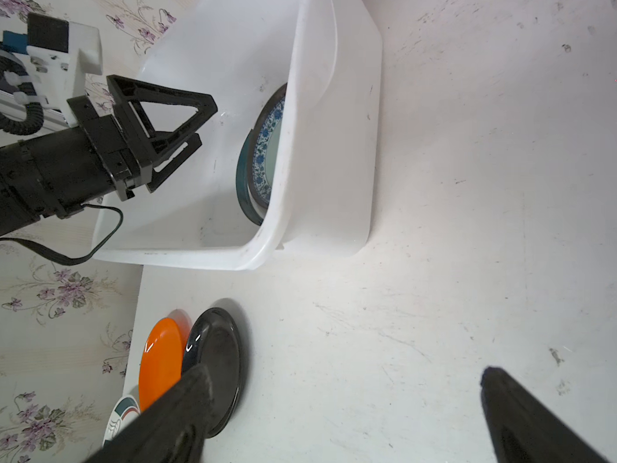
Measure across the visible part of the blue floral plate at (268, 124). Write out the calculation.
Physical size ≈ 14.3 cm
Edge pixels: (255, 200), (271, 96)
Size in the image = √((271 − 255)² + (200 − 96)²) = 105 px
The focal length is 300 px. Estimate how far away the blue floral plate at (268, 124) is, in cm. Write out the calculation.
Distance = focal length × physical size / size in the image = 300 × 14.3 / 105 = 40.9 cm
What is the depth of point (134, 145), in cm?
24.0
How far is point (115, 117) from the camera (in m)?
0.24
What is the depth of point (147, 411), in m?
0.08
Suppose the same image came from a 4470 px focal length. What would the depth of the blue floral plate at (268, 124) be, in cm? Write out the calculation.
Distance = focal length × physical size / size in the image = 4470 × 14.3 / 105 = 608.8 cm
